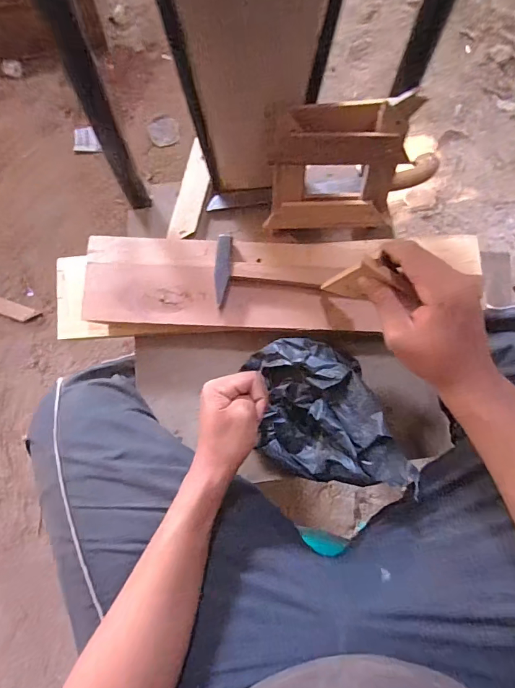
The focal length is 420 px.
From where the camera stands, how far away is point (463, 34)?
1204 mm

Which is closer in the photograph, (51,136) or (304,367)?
(304,367)

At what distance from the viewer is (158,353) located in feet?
1.823

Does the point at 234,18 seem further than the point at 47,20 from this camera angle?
No

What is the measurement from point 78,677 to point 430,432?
435mm

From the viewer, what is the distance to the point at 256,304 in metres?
0.524

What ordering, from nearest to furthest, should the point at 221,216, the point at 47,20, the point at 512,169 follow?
the point at 221,216, the point at 47,20, the point at 512,169

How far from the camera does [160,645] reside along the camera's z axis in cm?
35.2

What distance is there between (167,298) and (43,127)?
2.670ft

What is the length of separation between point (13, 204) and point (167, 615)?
39.39 inches

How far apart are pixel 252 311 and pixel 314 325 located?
0.080 m

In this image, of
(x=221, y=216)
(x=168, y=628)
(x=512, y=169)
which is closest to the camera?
(x=168, y=628)

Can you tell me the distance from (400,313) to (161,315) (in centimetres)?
29.2

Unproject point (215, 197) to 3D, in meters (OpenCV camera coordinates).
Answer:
(-0.060, -0.209, 0.595)

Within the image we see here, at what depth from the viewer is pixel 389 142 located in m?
0.480

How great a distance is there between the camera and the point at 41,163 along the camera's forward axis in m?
1.026

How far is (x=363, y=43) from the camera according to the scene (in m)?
1.147

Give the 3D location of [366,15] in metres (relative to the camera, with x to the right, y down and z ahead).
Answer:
(0.303, -0.911, 1.156)

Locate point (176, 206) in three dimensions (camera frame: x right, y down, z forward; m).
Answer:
(-0.114, -0.192, 0.585)

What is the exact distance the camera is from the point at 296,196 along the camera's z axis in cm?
53.0

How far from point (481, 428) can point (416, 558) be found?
0.484ft

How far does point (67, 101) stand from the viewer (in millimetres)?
1036
